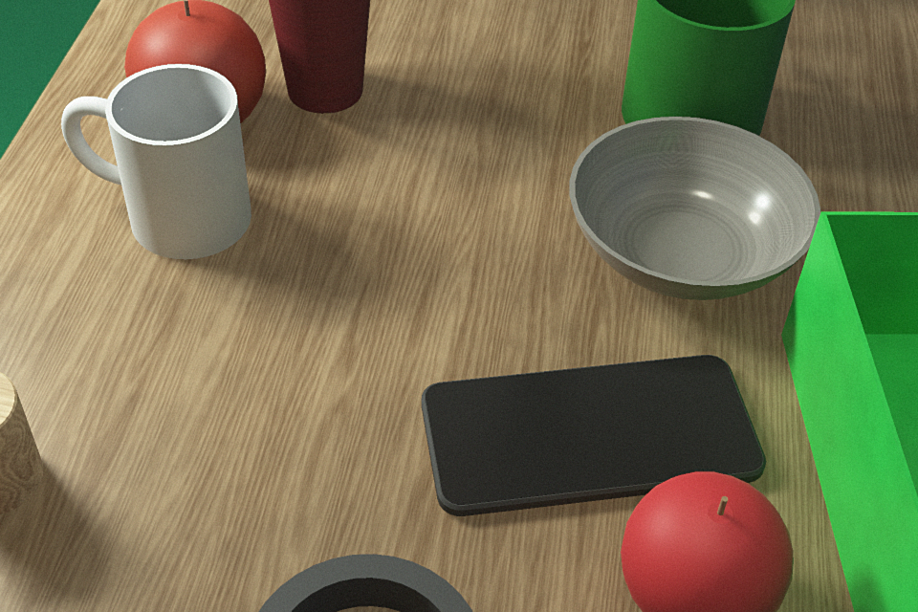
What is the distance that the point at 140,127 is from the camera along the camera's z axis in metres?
0.69

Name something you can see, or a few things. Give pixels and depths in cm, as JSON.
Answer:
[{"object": "phone", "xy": [585, 433], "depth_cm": 60.9}]

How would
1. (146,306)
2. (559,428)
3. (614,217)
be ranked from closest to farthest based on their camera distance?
(559,428) → (146,306) → (614,217)

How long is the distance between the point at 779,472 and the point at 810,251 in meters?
0.11

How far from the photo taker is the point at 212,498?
0.59 metres

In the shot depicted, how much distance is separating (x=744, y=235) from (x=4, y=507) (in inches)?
16.27

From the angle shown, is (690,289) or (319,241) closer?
(690,289)

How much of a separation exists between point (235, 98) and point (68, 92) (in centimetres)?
18.3

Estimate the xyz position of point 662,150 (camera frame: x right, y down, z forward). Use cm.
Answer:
(11.7, -9.0, 72.9)

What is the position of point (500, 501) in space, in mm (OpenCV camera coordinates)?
(19, 90, 582)

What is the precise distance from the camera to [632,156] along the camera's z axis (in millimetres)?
724

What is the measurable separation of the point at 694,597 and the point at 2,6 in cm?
208.6

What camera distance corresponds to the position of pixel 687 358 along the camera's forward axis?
644mm

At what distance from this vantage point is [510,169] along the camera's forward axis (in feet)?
2.47

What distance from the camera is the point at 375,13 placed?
85.7 centimetres

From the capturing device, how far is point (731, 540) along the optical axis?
505 mm

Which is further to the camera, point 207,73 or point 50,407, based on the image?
point 207,73

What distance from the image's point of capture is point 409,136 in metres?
0.77
